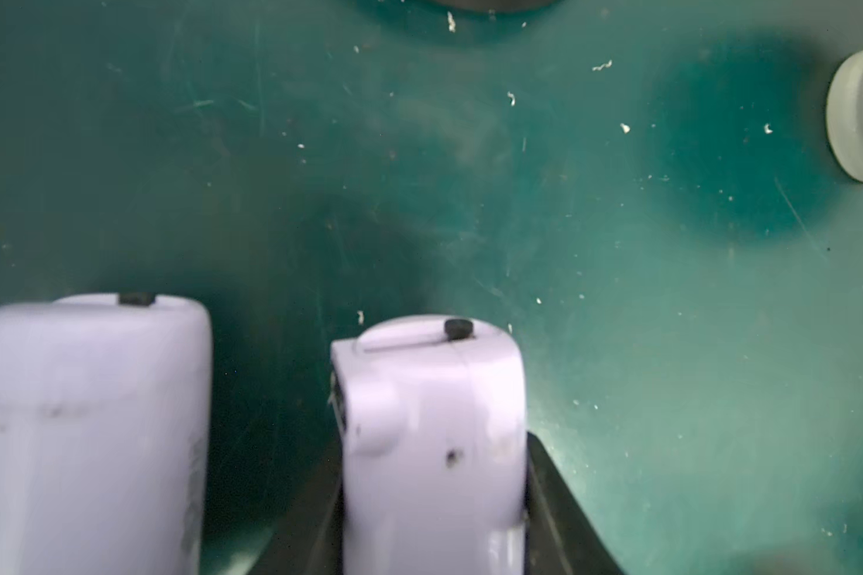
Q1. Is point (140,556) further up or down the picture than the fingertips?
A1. down

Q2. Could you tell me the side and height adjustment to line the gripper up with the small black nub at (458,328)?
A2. right: 0.006 meters, then up: 0.034 meters

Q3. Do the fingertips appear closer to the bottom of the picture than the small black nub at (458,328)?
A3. yes

